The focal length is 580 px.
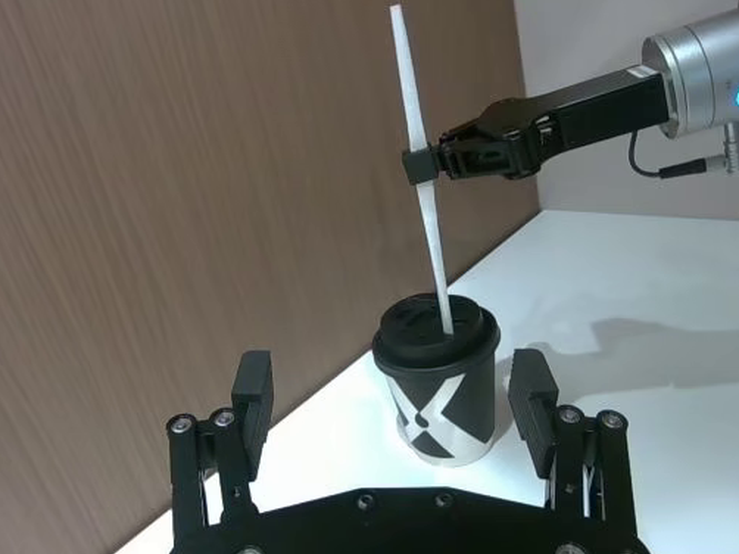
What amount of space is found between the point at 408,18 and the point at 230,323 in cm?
35.7

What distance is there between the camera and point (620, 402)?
1.498ft

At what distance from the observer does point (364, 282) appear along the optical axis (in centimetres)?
59.0

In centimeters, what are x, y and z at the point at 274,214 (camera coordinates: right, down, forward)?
(-8.1, -5.3, 49.2)

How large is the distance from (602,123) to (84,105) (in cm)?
31.4

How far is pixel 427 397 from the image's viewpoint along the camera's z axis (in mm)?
391

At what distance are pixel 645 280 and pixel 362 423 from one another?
0.34 metres

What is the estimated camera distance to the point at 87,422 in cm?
39.8

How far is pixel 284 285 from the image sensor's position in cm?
51.2

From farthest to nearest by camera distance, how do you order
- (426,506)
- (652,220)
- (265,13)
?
(652,220), (265,13), (426,506)

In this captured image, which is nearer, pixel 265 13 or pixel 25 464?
pixel 25 464

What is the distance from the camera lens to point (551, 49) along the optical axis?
2.415ft

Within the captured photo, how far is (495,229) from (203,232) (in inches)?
17.40

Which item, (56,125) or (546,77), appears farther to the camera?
(546,77)

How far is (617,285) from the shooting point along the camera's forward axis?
0.62m

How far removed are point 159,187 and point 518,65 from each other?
0.54m

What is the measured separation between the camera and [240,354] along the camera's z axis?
0.49 meters

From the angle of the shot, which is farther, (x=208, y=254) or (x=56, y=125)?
(x=208, y=254)

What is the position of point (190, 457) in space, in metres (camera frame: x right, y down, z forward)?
(-0.046, 0.046, 0.151)

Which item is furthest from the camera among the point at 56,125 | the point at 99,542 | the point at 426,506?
the point at 99,542

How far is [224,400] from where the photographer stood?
1.576ft

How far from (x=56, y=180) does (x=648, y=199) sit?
0.69 meters

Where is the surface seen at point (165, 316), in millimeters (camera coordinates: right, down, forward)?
(-151, 29, 431)
